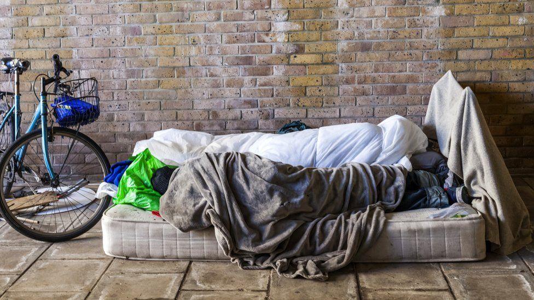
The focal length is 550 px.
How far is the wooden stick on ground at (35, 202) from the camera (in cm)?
362.7
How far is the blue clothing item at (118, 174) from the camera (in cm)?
329.9
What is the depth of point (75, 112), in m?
3.236
